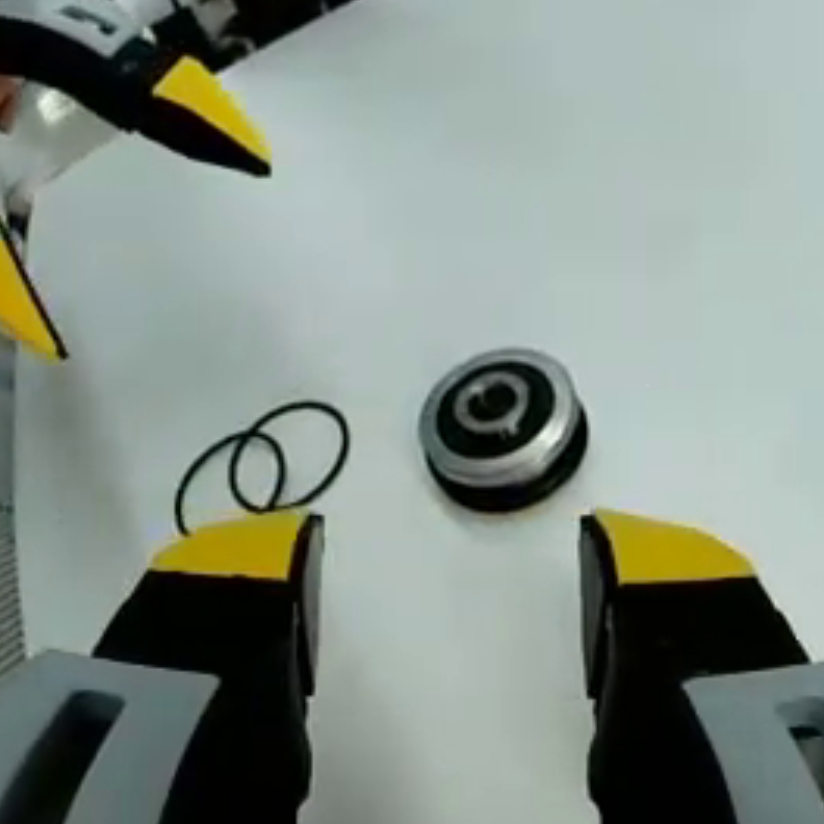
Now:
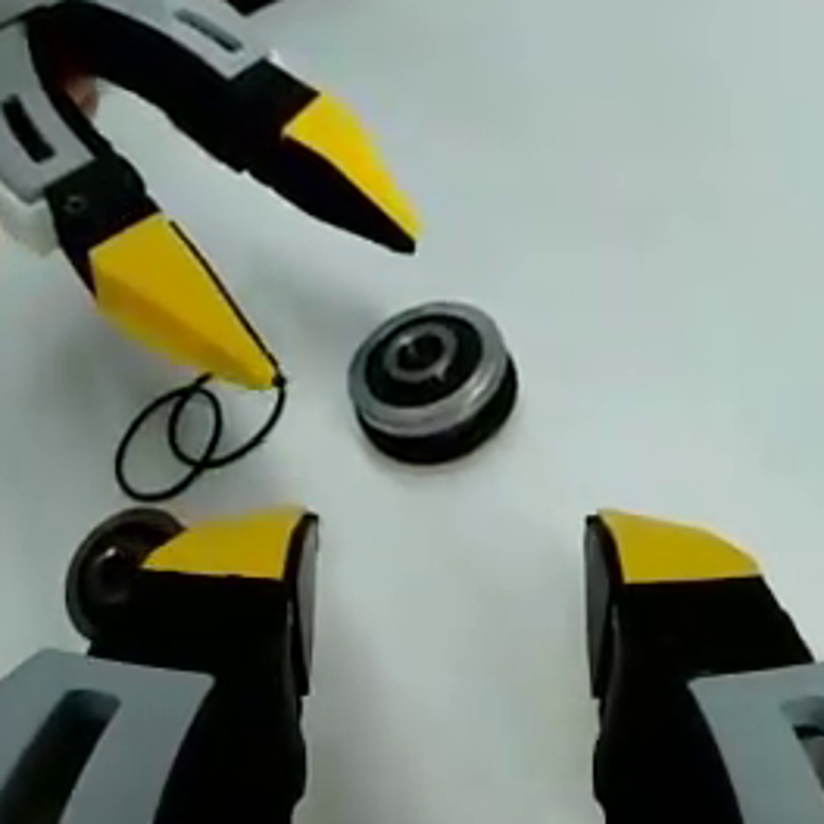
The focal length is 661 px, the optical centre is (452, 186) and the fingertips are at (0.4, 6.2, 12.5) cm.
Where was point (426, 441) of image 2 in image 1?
[499, 491]
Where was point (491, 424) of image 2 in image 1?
[563, 473]
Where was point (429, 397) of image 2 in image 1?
[502, 449]
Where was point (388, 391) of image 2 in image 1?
[460, 442]
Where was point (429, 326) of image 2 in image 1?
[499, 374]
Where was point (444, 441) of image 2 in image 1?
[517, 491]
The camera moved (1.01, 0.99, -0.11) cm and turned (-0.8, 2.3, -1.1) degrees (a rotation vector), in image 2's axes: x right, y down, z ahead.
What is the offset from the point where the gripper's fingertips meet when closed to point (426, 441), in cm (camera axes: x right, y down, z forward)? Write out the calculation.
In image 1: (499, 491)
Lens distortion: too large to triangulate
Depth: about 15.0 cm
Right of the camera: about -0.6 cm
Down from the camera: about 6.1 cm
Offset = (right, down, depth) - fingertips = (-0.6, 6.1, 15.0) - (0.4, 6.2, 12.5) = (-1.0, -0.1, 2.5) cm
Between the fingers? no
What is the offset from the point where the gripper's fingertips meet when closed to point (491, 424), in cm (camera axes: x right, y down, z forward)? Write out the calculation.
In image 1: (563, 473)
Lens distortion: too large to triangulate
Depth: about 15.4 cm
Right of the camera: about 0.9 cm
Down from the camera: about 5.8 cm
Offset = (right, down, depth) - fingertips = (0.9, 5.8, 15.4) - (0.4, 6.2, 12.5) = (0.5, -0.4, 2.9) cm
Between the fingers? no
